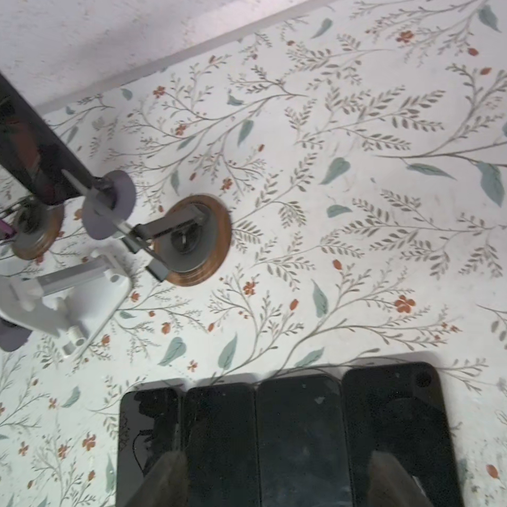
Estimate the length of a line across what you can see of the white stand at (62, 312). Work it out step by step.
True size ≈ 8.7 cm
Edges: (55, 272), (71, 356)
Apparent size = √((71 - 55)² + (356 - 272)²) = 86 px
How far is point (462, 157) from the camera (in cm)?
29.6
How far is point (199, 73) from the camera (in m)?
0.44
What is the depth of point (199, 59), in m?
0.45
